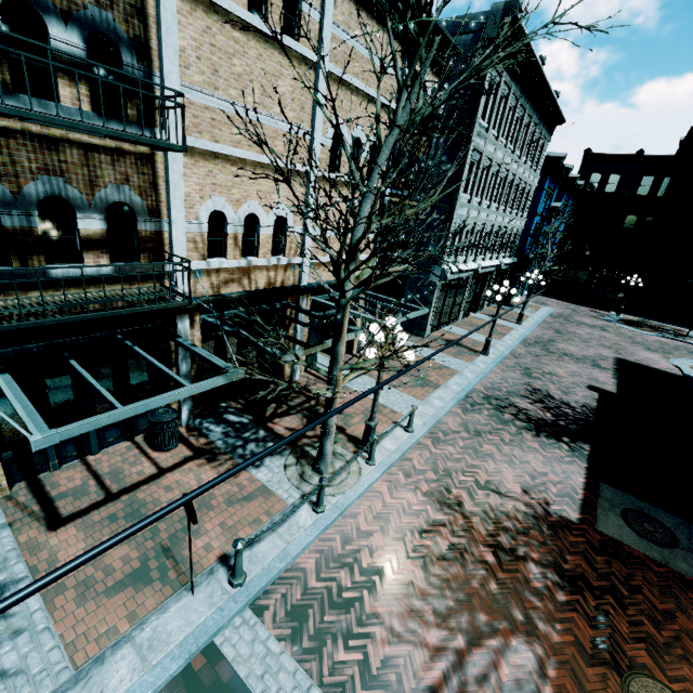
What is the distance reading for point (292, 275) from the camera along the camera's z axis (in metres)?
10.6

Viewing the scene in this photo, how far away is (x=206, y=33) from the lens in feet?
21.9

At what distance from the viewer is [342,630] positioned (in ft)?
17.6

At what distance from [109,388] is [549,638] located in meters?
9.63

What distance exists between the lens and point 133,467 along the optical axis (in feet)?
25.1

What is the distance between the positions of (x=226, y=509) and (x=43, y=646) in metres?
2.95

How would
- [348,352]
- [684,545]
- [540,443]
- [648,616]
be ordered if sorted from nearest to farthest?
[648,616] < [684,545] < [540,443] < [348,352]

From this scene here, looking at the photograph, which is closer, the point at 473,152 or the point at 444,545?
the point at 444,545

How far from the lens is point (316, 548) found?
6570 mm

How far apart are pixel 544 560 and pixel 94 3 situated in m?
12.5

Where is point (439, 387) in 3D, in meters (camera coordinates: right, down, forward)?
(3.54, 1.55, 13.26)

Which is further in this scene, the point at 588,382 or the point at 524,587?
the point at 588,382

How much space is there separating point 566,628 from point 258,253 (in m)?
10.1

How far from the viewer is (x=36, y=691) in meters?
4.20

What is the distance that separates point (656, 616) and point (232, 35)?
1373 centimetres

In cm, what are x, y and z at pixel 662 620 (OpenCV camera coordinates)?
(563, 490, 618)

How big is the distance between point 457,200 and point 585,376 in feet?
34.0

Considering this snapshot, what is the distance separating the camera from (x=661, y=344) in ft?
79.3

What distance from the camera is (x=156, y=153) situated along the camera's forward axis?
6.68 metres

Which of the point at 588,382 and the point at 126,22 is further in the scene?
the point at 588,382

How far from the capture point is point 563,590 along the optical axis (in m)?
6.46

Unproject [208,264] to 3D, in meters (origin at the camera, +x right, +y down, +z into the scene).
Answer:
(-3.27, -1.94, 8.21)

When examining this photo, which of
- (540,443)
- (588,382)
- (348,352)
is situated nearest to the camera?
(540,443)
